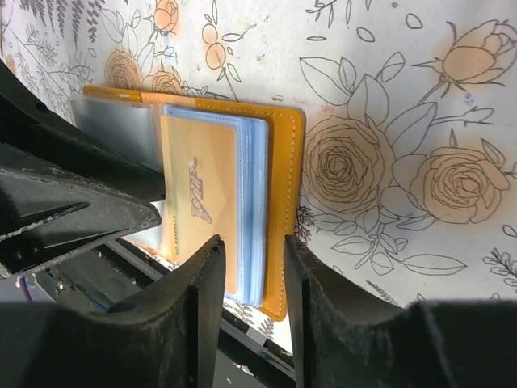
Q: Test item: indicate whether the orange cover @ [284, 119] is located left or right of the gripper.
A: right
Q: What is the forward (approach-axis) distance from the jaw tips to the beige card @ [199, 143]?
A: approx. 1.8 in
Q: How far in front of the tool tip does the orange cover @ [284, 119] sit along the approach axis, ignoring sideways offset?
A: approx. 1.4 in
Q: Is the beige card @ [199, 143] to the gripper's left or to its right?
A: left
